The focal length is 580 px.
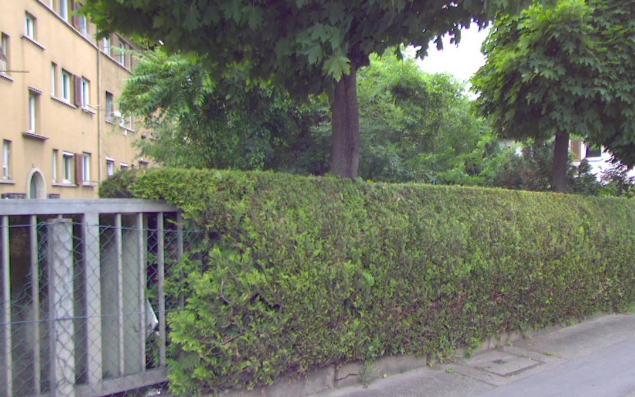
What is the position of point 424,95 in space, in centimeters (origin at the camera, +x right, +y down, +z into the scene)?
(235, -218, 1289)

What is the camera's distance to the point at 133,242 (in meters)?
4.15

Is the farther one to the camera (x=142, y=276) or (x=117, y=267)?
(x=142, y=276)

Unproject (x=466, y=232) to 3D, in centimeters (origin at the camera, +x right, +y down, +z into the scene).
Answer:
(139, 31, 544)

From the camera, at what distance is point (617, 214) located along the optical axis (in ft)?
25.9

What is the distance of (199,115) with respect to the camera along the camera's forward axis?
13089 millimetres

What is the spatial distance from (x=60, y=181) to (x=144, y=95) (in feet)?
36.9

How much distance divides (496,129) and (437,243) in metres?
4.26

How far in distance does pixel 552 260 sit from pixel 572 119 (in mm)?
1765

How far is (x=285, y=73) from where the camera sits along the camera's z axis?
4567 millimetres

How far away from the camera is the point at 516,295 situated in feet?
20.2

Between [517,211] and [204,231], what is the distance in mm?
3712

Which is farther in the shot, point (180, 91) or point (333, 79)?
point (180, 91)

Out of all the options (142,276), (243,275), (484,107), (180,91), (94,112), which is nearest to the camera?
(243,275)

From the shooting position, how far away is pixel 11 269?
9.71ft

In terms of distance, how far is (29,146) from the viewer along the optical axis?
18385 millimetres

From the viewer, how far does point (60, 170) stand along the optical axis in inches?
825

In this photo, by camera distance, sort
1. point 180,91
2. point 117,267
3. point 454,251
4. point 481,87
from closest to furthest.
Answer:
point 117,267 → point 454,251 → point 481,87 → point 180,91

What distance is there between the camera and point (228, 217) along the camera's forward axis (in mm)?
3690

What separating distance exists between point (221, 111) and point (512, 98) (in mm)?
7220

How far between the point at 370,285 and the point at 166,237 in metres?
1.64

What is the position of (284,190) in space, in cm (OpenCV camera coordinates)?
(-23, -5, 403)

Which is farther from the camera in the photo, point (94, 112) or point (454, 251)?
point (94, 112)
